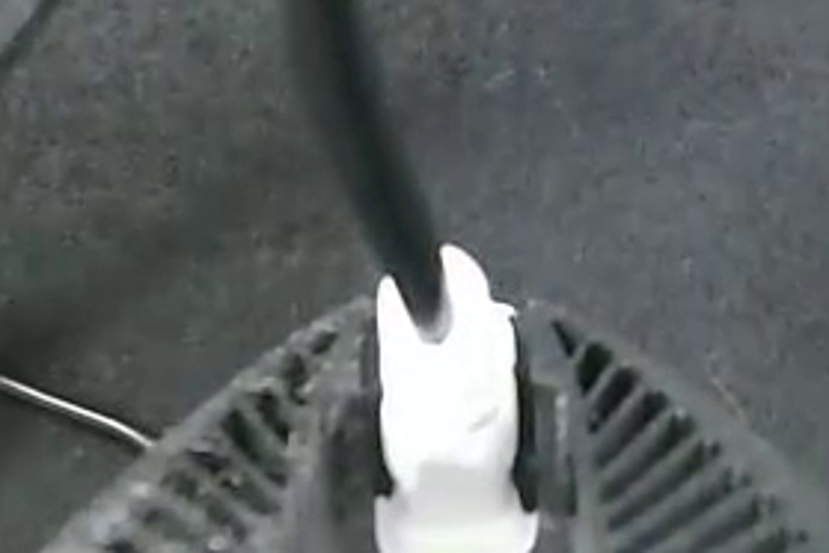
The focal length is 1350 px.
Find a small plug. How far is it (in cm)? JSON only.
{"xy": [450, 468], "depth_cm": 12.0}
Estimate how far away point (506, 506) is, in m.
0.12
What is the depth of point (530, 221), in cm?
22.2
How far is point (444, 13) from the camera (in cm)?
23.4
